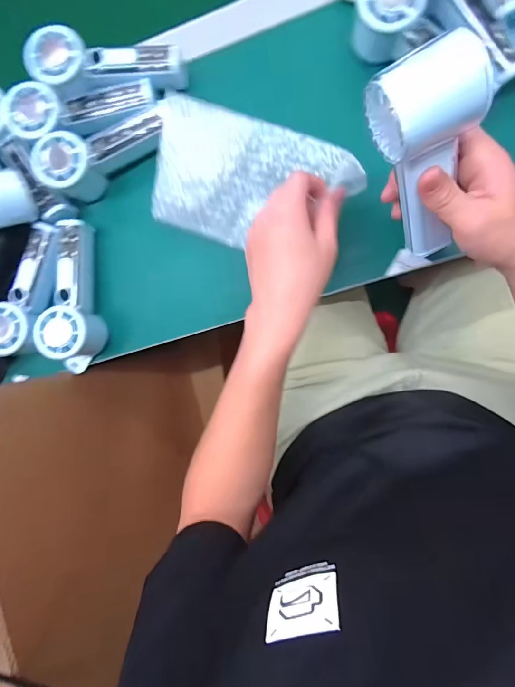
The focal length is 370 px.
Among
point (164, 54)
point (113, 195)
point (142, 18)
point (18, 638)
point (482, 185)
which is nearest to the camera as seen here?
point (482, 185)

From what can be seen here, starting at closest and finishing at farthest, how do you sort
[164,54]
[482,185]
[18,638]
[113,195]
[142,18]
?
[482,185]
[18,638]
[164,54]
[113,195]
[142,18]

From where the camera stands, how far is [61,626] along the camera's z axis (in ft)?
1.081

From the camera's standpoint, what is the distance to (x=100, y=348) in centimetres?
44.6

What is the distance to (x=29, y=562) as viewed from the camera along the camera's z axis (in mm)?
315

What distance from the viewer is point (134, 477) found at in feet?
1.449

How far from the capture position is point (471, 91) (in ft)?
0.717

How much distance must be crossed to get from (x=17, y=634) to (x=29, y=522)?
0.271ft

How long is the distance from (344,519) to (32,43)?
0.541 m

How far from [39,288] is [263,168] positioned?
11.33 inches

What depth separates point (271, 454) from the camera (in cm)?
37.9

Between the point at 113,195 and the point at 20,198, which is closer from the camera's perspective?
the point at 20,198

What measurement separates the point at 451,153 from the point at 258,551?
323 mm

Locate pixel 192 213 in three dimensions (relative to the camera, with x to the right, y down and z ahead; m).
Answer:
(-0.070, -0.139, 0.394)

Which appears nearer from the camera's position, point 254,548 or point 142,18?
point 254,548

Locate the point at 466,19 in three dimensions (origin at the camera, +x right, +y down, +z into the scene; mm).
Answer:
(191, -297, 336)

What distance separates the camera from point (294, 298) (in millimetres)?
315

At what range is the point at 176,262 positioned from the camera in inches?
19.43

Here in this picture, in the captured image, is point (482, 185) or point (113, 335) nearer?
point (482, 185)

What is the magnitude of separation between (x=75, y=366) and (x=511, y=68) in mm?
557

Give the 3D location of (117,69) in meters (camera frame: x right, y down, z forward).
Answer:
(-0.150, -0.294, 0.394)

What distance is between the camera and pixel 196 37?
0.407 m

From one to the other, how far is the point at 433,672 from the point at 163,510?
370mm
